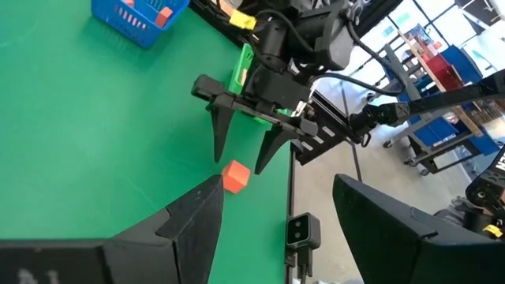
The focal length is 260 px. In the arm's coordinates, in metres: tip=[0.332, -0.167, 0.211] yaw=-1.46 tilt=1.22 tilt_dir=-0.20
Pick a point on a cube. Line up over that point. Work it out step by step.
Cube: at (235, 175)
Spot straight below the gripper: below the picture
Gap right in the picture ≈ 0.096 m
Gap up in the picture ≈ 0.150 m
Picture right, in the arm's axes = (cos(yaw), sin(yaw)) = (cos(-1.46), sin(-1.46)) = (0.111, -0.994)
Picture up, in the arm's axes = (-sin(yaw), cos(yaw)) = (0.994, 0.111)
Move = gap right × picture right + gap up × picture up = 0.096 × (0.111, -0.994) + 0.150 × (0.994, 0.111) = (0.160, -0.079) m
Goal = tip + move = (0.332, -0.167) + (0.160, -0.079) = (0.492, -0.246) m
Length of the move = √(0.160² + (-0.079)²) = 0.178 m
Already lined up (within 0.02 m)? 0.178 ≥ 0.02, so no
